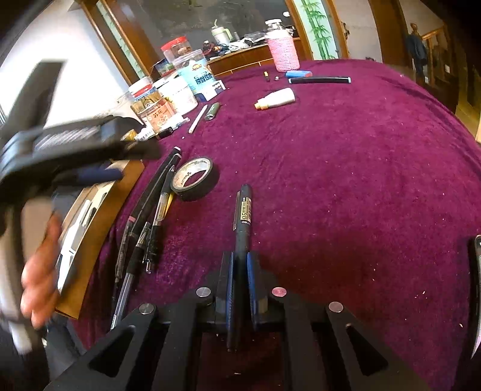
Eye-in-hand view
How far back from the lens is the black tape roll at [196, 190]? Its depth is about 19 cm.
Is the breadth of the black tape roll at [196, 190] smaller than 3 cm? no
